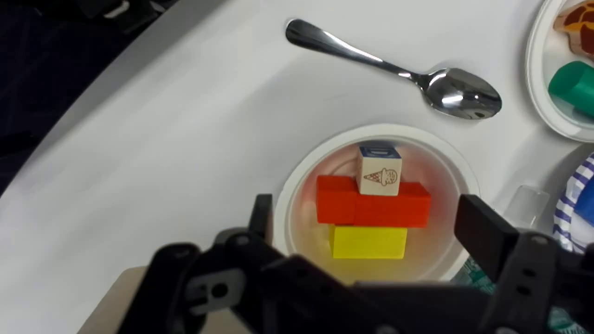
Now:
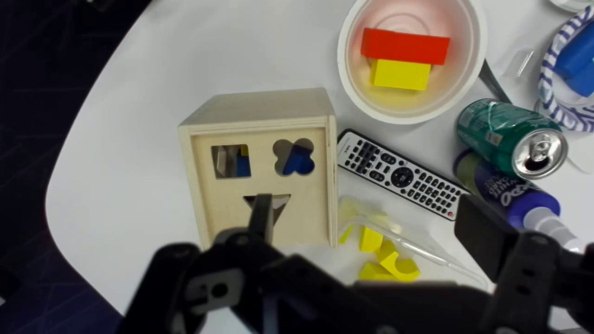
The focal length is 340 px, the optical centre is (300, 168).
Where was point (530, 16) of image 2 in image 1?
[531, 147]
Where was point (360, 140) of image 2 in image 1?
hidden
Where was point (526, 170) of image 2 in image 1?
out of view
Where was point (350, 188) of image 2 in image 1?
out of view
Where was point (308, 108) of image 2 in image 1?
out of view
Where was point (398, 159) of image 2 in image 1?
hidden
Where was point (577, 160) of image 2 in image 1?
out of view
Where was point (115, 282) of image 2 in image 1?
out of view
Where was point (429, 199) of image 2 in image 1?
out of view
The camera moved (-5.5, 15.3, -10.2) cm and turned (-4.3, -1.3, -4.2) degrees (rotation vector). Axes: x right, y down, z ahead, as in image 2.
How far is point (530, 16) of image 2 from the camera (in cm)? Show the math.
In image 1: (531, 147)
Lens distortion: small
With the camera's turn undone = (531, 147) rotated by (4.3, 1.3, 4.2) degrees = (546, 138)
Parallax in y = 138 - 16 = 122 px
Pixels from centre = 138 - 168 = -30 px
Depth = (focal length * move down - pixels from centre * move ahead) / parallax = (340 * 15.3 - (-30) * (-10.2)) / 122 = (5202 - 306) / 122 = 4896 / 122 = 40.1 cm
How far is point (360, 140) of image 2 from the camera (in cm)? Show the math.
In image 1: hidden, so can't triangulate
Estimated depth: about 44.5 cm
